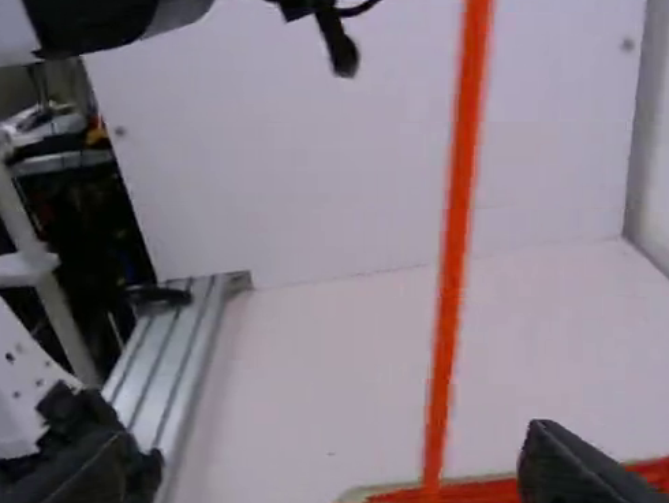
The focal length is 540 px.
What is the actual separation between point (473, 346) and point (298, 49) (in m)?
0.463

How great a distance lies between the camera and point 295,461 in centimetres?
57.8

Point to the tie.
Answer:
(456, 224)

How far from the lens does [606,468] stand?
0.073 meters

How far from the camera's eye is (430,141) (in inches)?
31.56

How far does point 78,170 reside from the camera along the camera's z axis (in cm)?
169.4

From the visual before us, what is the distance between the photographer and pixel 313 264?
892 millimetres

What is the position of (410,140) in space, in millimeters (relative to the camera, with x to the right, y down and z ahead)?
(112, -165, 799)

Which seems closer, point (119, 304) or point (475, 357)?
point (475, 357)

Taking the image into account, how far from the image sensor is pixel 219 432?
24.78 inches

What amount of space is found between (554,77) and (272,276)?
527 mm

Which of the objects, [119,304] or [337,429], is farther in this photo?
[119,304]

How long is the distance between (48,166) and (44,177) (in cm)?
7.0

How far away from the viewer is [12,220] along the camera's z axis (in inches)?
42.63

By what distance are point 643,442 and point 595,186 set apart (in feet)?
1.425

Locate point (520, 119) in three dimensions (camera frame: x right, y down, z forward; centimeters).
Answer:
(27.3, -19.3, 79.2)

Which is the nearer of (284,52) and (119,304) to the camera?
(284,52)

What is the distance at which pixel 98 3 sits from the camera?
203mm
